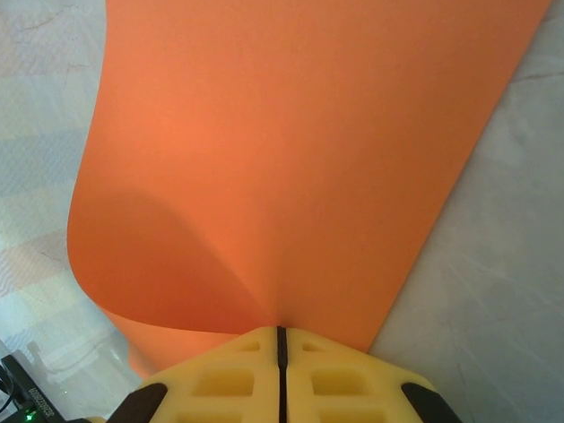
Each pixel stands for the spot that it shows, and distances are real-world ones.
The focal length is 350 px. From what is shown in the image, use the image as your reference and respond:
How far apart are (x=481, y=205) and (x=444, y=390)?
0.130 ft

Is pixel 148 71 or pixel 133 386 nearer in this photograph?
pixel 148 71

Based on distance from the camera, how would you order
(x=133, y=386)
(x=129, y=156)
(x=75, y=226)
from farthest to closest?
1. (x=133, y=386)
2. (x=75, y=226)
3. (x=129, y=156)

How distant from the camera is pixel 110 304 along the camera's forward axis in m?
0.15

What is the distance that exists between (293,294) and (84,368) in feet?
0.71

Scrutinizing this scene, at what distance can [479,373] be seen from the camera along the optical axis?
2.51 inches

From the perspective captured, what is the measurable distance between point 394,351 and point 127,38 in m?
0.10

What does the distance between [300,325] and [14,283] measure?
285 millimetres

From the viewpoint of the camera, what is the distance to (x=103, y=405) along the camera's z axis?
0.24 meters

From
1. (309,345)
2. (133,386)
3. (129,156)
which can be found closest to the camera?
(309,345)

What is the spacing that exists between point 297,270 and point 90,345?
18.1 centimetres

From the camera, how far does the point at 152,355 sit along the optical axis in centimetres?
15.2

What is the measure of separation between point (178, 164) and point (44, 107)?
80 mm

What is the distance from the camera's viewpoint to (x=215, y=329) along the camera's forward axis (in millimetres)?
112

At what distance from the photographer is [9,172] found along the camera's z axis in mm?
185

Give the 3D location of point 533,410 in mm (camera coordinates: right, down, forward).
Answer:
(43, 34, 60)

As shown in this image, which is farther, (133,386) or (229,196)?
(133,386)

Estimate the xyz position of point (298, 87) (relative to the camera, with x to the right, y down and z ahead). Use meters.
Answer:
(0.003, -0.023, 0.066)

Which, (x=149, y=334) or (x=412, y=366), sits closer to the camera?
(x=412, y=366)

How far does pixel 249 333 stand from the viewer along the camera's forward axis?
8.4cm

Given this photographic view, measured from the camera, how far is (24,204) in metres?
0.19

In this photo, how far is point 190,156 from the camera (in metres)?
0.09

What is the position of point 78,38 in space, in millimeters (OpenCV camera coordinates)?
(-61, -52, 104)
